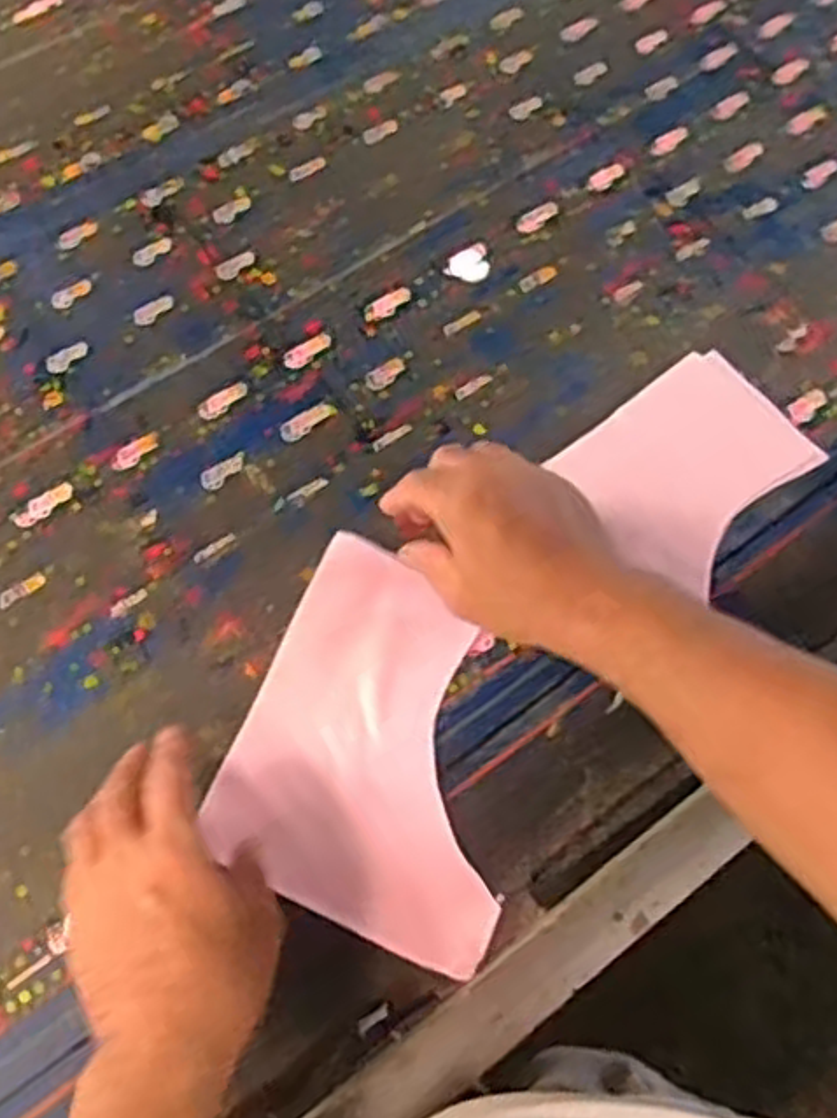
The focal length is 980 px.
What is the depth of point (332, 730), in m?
0.599
